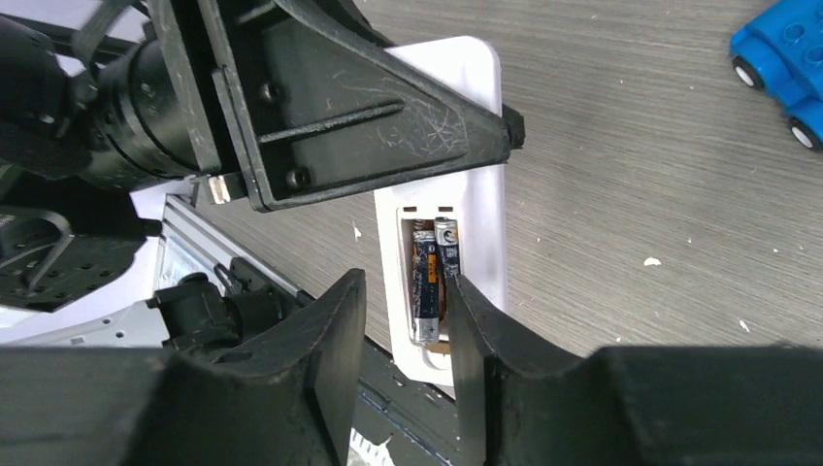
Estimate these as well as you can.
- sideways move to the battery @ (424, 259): 0.007 m right
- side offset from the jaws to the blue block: 0.199 m right
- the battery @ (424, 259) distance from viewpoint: 0.154 m
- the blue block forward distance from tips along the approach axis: 0.140 m
